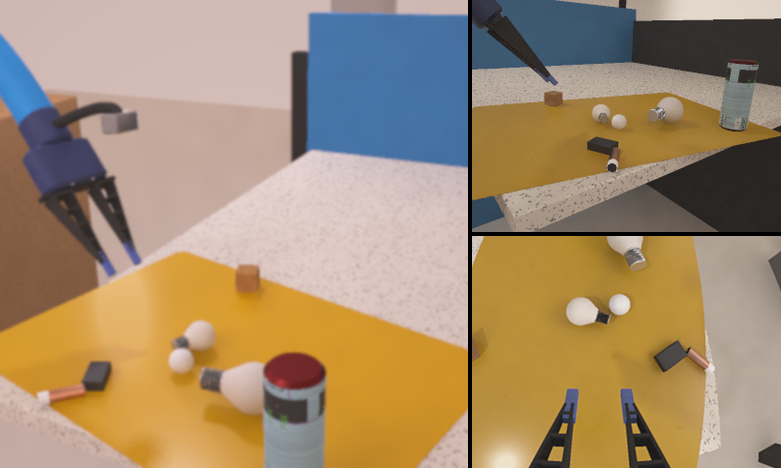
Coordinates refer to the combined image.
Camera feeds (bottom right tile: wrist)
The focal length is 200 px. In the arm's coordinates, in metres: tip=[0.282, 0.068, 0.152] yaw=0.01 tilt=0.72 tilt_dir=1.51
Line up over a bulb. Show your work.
Bulb: at (584, 312)
Spot straight below the gripper: (595, 390)
Gap right in the image ≈ -0.014 m
Gap up in the image ≈ 0.092 m
Image right, in the arm's axes = (cos(yaw), sin(yaw)) = (cos(0.01), sin(0.01)) = (1.000, 0.010)
Image up, in the arm's axes = (-sin(yaw), cos(yaw)) = (-0.010, 1.000)
Move = gap right * image right + gap up * image up = -0.014 * (1.000, 0.010) + 0.092 * (-0.010, 1.000) = (-0.015, 0.092) m
Target = tip + move = (0.282, 0.068) + (-0.015, 0.092) = (0.267, 0.160) m
Distance to move = sqrt((-0.015)^2 + 0.092^2) = 0.093 m
Already lined up (within 0.02 m)? 0.093 >= 0.02, so no
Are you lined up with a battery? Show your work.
Battery: at (700, 360)
Spot straight below the gripper: (595, 390)
Gap right in the image ≈ 0.146 m
Gap up in the image ≈ 0.039 m
Image right, in the arm's axes = (cos(yaw), sin(yaw)) = (cos(0.01), sin(0.01)) = (1.000, 0.010)
Image up, in the arm's axes = (-sin(yaw), cos(yaw)) = (-0.010, 1.000)
Move = gap right * image right + gap up * image up = 0.146 * (1.000, 0.010) + 0.039 * (-0.010, 1.000) = (0.146, 0.040) m
Target = tip + move = (0.282, 0.068) + (0.146, 0.040) = (0.428, 0.108) m
Distance to move = sqrt(0.146^2 + 0.040^2) = 0.151 m
Lined up (within 0.02 m)? 0.151 >= 0.02, so no
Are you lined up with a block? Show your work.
Block: at (670, 355)
Spot straight below the gripper: (595, 390)
Gap right in the image ≈ 0.099 m
Gap up in the image ≈ 0.044 m
Image right, in the arm's axes = (cos(yaw), sin(yaw)) = (cos(0.01), sin(0.01)) = (1.000, 0.010)
Image up, in the arm's axes = (-sin(yaw), cos(yaw)) = (-0.010, 1.000)
Move = gap right * image right + gap up * image up = 0.099 * (1.000, 0.010) + 0.044 * (-0.010, 1.000) = (0.099, 0.045) m
Target = tip + move = (0.282, 0.068) + (0.099, 0.045) = (0.381, 0.113) m
Distance to move = sqrt(0.099^2 + 0.045^2) = 0.109 m
Lined up (within 0.02 m)? 0.109 >= 0.02, so no
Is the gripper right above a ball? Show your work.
Ball: at (619, 304)
Spot straight below the gripper: (595, 390)
Gap right in the image ≈ 0.029 m
Gap up in the image ≈ 0.107 m
Image right, in the arm's axes = (cos(yaw), sin(yaw)) = (cos(0.01), sin(0.01)) = (1.000, 0.010)
Image up, in the arm's axes = (-sin(yaw), cos(yaw)) = (-0.010, 1.000)
Move = gap right * image right + gap up * image up = 0.029 * (1.000, 0.010) + 0.107 * (-0.010, 1.000) = (0.028, 0.107) m
Target = tip + move = (0.282, 0.068) + (0.028, 0.107) = (0.310, 0.175) m
Distance to move = sqrt(0.028^2 + 0.107^2) = 0.111 m
Lined up (within 0.02 m)? 0.111 >= 0.02, so no
